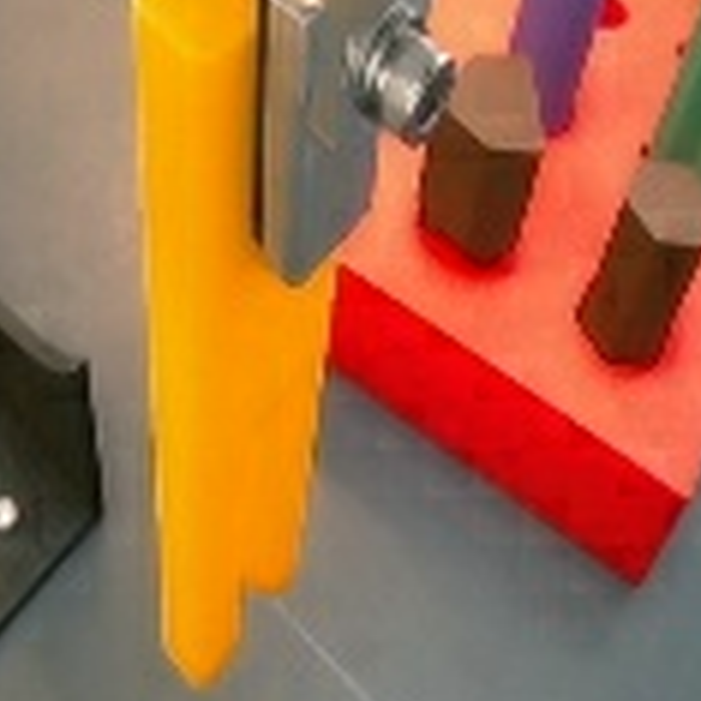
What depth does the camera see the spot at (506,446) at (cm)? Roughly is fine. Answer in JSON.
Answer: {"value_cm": 38}
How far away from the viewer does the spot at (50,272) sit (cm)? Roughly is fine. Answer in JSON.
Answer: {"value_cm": 42}
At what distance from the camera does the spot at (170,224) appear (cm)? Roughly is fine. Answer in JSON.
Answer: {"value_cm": 14}
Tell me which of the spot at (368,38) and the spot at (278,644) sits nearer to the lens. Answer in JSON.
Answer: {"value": "spot at (368,38)"}
